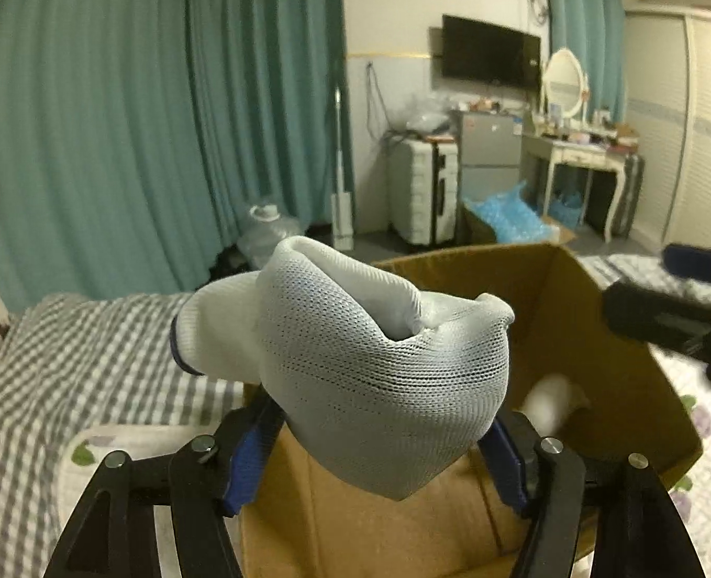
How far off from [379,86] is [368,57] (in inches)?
6.56

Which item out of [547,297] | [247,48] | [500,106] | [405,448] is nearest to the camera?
[405,448]

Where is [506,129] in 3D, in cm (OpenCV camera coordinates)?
(71.0, -77.6, 130.7)

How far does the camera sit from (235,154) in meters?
1.46

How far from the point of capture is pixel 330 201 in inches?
67.57

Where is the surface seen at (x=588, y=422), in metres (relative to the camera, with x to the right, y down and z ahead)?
(0.166, 0.095, 0.174)

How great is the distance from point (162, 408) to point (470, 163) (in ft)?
4.97

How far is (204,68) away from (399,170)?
1.09 meters

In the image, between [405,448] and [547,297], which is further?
[547,297]

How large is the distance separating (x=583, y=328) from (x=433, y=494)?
6.30 inches

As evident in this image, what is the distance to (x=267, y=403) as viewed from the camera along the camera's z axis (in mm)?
95

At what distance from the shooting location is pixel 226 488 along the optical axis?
61 mm

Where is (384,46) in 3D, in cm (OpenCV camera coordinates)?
(12.3, -122.3, 129.6)

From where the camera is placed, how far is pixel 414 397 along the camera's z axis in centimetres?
7.3

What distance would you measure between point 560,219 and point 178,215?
1874mm

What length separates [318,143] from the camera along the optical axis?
1.56 meters

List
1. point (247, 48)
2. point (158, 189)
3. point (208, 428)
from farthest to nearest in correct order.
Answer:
point (247, 48)
point (158, 189)
point (208, 428)

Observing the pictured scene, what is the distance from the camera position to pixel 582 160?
4.355 feet

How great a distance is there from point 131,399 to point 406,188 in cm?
145.4

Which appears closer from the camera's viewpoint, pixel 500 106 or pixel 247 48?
pixel 247 48

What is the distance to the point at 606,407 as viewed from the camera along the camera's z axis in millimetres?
160

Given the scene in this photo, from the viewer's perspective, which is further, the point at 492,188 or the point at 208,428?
the point at 492,188

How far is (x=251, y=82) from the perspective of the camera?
1291 millimetres
